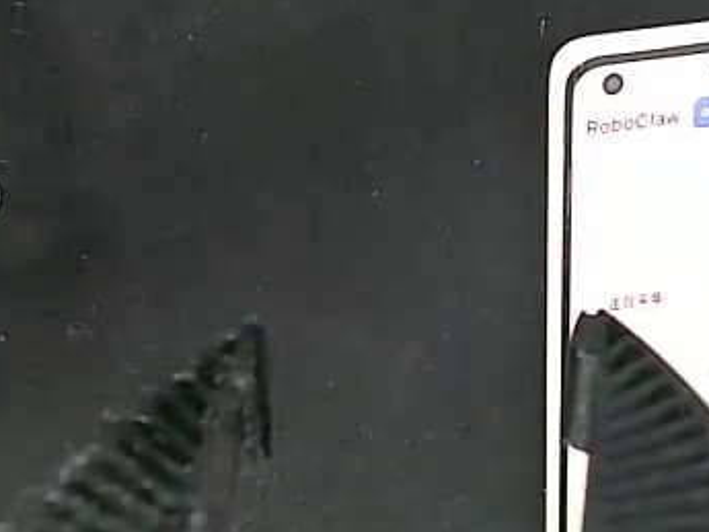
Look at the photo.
Prompt: Please compute the straight-line distance between the phone at (701, 284) and the surface at (568, 487). A rough figure will do. Answer in a sentence.
Response: The distance separating the phone at (701, 284) and the surface at (568, 487) is roughly 68 millimeters.

Prompt: Please compute the straight-line distance between the surface at (11, 448) and the surface at (479, 272). A rough figure will do. Answer in a sentence.
Response: The distance separating the surface at (11, 448) and the surface at (479, 272) is roughly 121 millimeters.

Prompt: Please compute the straight-line distance between the surface at (681, 56) and the surface at (529, 235). A rough figure will do. Answer in a sentence.
Response: The distance separating the surface at (681, 56) and the surface at (529, 235) is roughly 53 millimeters.

Prompt: Please compute the straight-line distance between the surface at (13, 31) and the surface at (594, 212). A rough figure will do. Answer in a sentence.
Response: The distance separating the surface at (13, 31) and the surface at (594, 212) is roughly 136 millimeters.

Prompt: Is the phone at (701, 284) or the surface at (13, 31) the nearer one? Answer in a sentence.
Response: When the phone at (701, 284) and the surface at (13, 31) are compared by distance to the camera, the closer is the surface at (13, 31).

Prompt: What's the distance to the surface at (681, 56) from the camera position? A rough figure will do. Answer in a sentence.
Response: The surface at (681, 56) is at a depth of 210 millimeters.

